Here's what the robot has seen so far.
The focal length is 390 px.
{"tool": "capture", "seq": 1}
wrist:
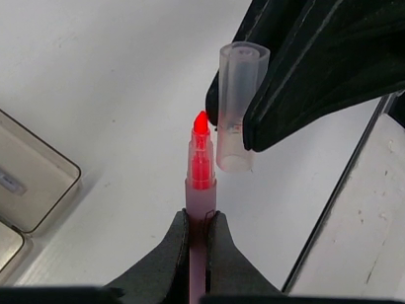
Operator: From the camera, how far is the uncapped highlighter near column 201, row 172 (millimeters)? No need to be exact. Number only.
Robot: 125
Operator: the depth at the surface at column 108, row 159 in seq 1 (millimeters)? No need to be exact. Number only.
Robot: 446
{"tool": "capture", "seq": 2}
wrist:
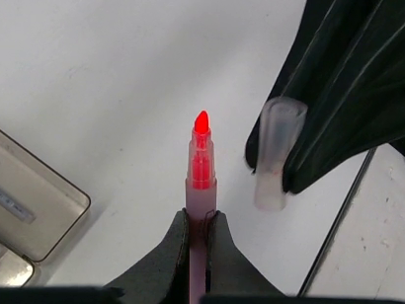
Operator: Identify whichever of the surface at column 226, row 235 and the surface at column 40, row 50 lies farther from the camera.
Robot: surface at column 40, row 50
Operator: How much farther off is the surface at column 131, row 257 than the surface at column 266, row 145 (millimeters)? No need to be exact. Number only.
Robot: 306
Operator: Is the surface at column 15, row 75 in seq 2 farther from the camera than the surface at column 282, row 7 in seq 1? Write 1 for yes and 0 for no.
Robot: 1
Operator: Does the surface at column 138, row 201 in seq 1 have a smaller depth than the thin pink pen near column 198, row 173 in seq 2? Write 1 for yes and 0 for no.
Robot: 0
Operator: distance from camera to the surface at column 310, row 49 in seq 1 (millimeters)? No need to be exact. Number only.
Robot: 104
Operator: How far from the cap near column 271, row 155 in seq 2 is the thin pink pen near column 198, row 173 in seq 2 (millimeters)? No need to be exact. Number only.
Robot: 24
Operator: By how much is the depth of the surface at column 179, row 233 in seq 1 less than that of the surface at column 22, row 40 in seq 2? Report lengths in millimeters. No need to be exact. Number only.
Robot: 362
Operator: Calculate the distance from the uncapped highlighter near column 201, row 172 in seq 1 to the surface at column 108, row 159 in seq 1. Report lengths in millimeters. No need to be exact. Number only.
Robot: 338
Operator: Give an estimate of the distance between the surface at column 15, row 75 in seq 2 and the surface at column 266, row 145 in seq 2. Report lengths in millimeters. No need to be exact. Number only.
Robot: 424
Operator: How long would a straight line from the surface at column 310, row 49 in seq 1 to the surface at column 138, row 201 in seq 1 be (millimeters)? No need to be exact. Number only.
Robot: 363
